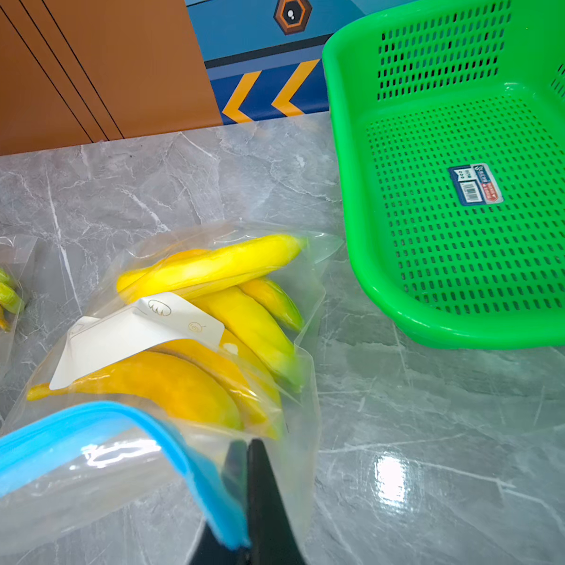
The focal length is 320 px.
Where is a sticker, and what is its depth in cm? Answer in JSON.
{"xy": [475, 183], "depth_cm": 31.6}
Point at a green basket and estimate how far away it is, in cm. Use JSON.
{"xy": [563, 92], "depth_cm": 32.8}
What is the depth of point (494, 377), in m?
0.227
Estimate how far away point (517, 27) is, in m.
0.346
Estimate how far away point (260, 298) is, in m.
0.257
